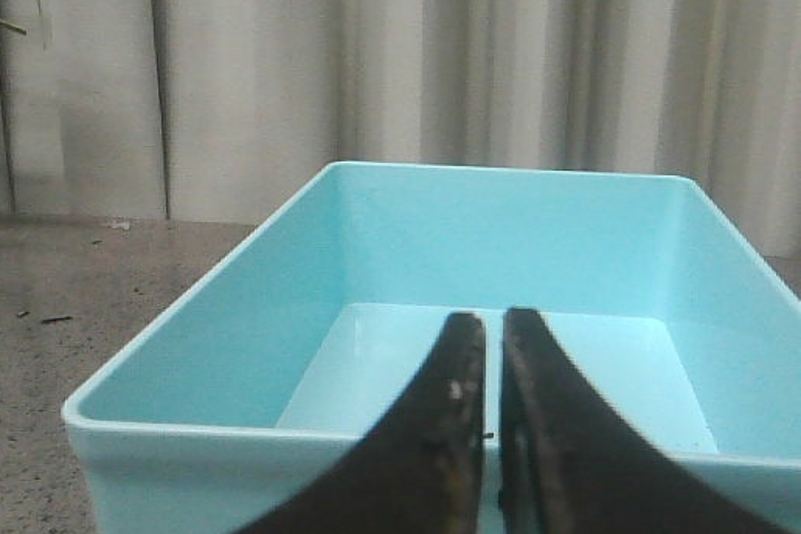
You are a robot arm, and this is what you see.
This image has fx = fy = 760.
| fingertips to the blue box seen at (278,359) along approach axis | 9.3 inches |
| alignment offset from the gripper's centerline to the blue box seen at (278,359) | Left 4.1 inches and down 5.7 inches |
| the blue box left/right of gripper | Left |
